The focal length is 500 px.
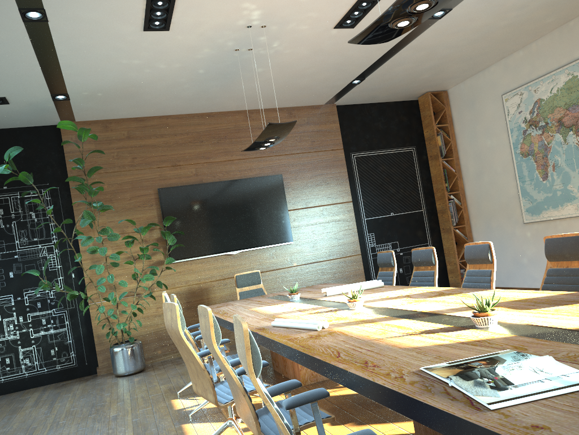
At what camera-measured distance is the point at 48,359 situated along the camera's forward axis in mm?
7151

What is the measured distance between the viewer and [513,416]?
1.40m

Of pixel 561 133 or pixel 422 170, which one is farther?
pixel 422 170

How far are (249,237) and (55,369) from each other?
3.43 metres

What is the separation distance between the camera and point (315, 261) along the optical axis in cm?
847

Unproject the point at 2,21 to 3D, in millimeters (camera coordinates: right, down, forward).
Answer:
(-2498, -1907, 4360)

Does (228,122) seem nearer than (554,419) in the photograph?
No

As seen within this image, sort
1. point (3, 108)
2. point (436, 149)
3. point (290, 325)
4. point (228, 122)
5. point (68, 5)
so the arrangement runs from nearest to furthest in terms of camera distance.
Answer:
1. point (290, 325)
2. point (68, 5)
3. point (3, 108)
4. point (228, 122)
5. point (436, 149)

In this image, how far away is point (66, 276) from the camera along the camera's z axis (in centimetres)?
730

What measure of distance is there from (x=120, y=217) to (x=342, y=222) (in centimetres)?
364

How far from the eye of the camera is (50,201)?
730cm

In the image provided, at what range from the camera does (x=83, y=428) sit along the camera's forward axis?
4730mm

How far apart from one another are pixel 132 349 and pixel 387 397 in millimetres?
5644

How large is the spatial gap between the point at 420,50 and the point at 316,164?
2.56 meters

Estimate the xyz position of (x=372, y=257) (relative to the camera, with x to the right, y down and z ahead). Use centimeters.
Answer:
(148, 30, 893)

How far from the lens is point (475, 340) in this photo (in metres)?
2.32

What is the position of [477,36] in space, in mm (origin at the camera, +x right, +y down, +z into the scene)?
(2497, -2707, 6654)

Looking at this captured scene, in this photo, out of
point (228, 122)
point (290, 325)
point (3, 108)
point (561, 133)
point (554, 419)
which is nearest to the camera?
point (554, 419)

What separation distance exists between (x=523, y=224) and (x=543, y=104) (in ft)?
6.03

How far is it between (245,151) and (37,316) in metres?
3.92

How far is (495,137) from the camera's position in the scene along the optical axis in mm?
8213

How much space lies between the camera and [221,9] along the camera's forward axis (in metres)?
4.80
